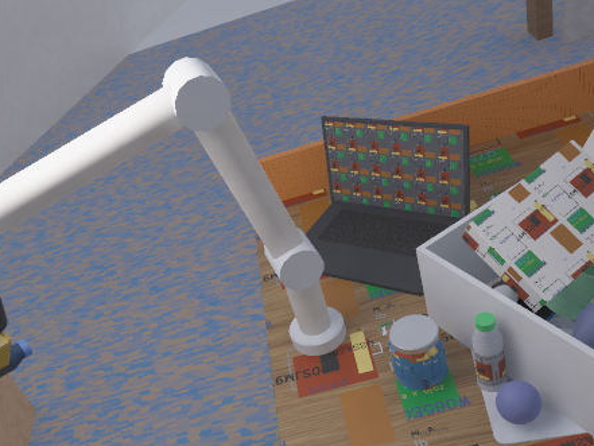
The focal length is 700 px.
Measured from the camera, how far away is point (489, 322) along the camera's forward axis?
1052 millimetres

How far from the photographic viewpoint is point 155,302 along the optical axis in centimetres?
283.3

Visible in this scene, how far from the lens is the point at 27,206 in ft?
3.18

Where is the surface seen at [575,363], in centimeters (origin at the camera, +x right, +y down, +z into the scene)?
(38.4, 19.4, 96.3)

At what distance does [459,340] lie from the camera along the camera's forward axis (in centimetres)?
122.6

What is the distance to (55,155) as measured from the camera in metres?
0.97

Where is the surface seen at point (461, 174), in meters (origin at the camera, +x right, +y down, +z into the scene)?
(0.330, -0.095, 1.440)

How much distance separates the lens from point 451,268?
44.60 inches

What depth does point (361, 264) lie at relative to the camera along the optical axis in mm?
1455

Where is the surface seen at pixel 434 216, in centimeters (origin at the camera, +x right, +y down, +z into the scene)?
(29.4, -1.2, 151.9)

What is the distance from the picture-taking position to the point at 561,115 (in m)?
1.72

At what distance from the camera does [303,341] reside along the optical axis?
128.0 centimetres
